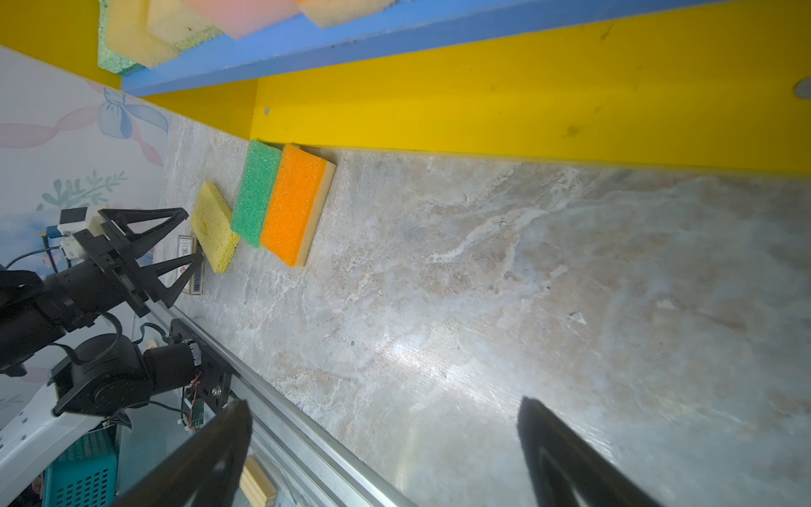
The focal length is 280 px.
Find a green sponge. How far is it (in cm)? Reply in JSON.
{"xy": [263, 159], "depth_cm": 35.3}
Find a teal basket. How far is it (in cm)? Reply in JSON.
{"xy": [80, 478], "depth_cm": 58.8}
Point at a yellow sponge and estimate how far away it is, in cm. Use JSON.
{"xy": [131, 41], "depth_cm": 19.4}
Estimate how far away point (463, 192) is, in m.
0.227
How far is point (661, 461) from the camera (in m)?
0.158
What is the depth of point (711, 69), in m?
0.144
